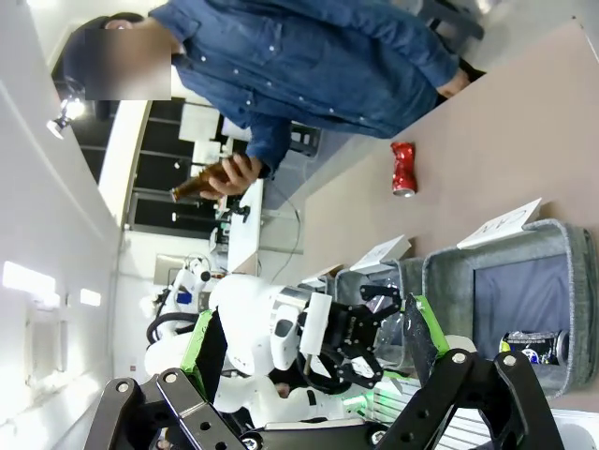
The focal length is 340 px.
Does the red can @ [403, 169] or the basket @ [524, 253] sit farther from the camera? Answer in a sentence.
The red can is the more distant one.
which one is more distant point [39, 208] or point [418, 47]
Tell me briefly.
Farther: point [39, 208]
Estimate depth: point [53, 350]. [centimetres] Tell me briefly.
Estimated at 242.6cm.
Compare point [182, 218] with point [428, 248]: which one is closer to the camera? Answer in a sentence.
Point [428, 248] sits closer.
